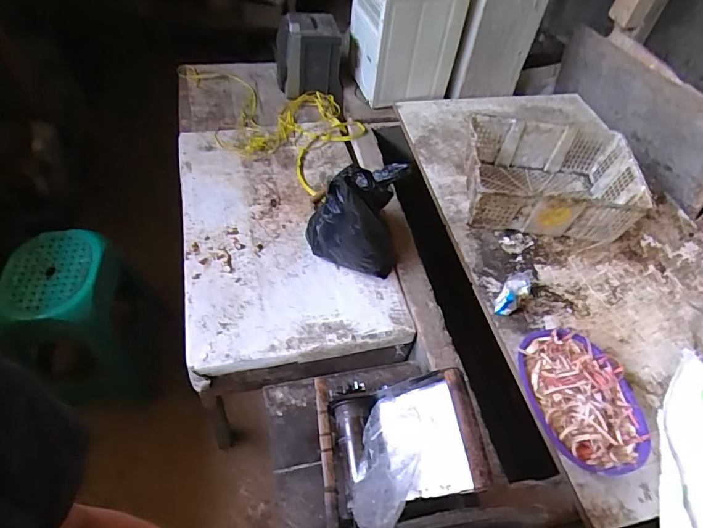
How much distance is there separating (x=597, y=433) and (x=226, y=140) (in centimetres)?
133.7

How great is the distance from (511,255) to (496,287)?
132 mm

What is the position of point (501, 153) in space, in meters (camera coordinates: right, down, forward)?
(0.486, -0.358, 1.463)

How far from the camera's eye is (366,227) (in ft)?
3.68

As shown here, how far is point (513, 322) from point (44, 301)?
120.6 cm

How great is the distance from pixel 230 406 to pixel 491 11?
5.195 feet

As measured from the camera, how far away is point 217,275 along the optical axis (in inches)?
45.28

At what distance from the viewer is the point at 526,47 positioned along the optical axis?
1.63 metres

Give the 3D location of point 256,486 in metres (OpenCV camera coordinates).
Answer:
(-0.291, 0.680, 1.377)

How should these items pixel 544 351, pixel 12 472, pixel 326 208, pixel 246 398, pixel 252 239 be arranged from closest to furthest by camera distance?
pixel 12 472, pixel 544 351, pixel 326 208, pixel 252 239, pixel 246 398

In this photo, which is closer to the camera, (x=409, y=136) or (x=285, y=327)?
(x=285, y=327)

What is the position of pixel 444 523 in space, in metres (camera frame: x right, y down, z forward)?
(0.108, 0.303, 0.525)

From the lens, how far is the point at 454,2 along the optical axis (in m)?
1.53

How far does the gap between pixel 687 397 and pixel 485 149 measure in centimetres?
88.8

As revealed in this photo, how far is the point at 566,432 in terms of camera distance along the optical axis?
86.6cm

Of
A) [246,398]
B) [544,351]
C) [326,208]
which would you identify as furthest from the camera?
[246,398]

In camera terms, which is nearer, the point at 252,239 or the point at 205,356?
the point at 205,356

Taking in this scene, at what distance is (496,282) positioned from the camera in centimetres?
119.3

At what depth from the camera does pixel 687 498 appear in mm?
823

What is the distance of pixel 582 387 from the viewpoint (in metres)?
0.93

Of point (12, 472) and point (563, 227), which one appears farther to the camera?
point (563, 227)

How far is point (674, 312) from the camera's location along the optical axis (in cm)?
117.7

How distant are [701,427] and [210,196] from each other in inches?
50.83
